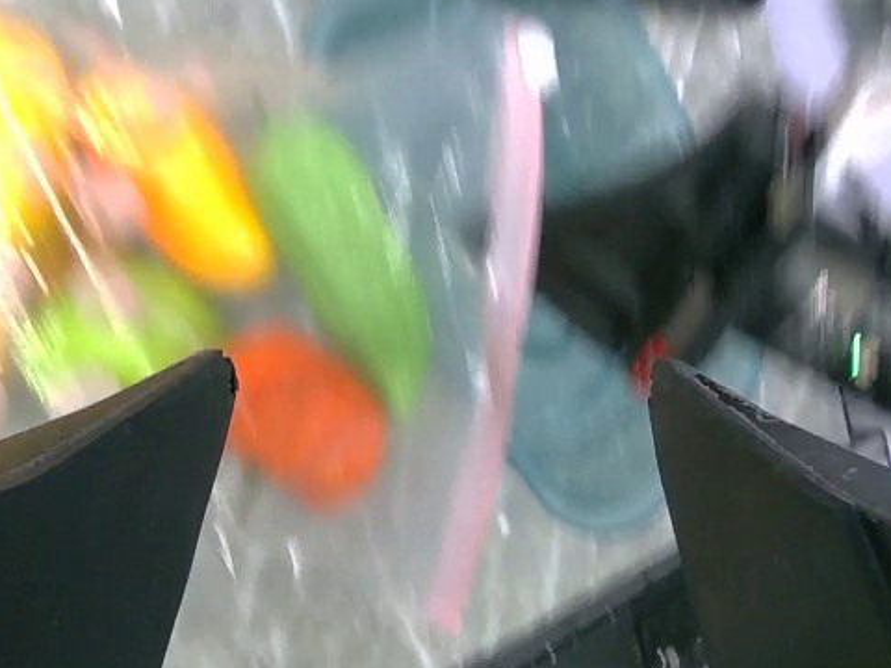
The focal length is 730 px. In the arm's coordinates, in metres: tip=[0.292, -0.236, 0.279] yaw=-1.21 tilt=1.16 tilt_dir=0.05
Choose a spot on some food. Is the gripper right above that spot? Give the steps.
Food: at (342, 245)
Spot straight below the gripper: (153, 397)
Gap right in the image ~ 0.035 m
Gap up in the image ~ 0.057 m
Image right, in the arm's axes = (cos(yaw), sin(yaw)) = (cos(-1.21), sin(-1.21)) = (0.353, -0.936)
Image up, in the arm's axes = (-sin(yaw), cos(yaw)) = (0.936, 0.353)
Move = gap right * image right + gap up * image up = 0.035 * (0.353, -0.936) + 0.057 * (0.936, 0.353) = (0.066, -0.013) m
Target = tip + move = (0.292, -0.236) + (0.066, -0.013) = (0.358, -0.249) m
Length of the move = sqrt(0.066**2 + (-0.013)**2) = 0.067 m
Lined up (within 0.02 m)? 0.067 >= 0.02, so no
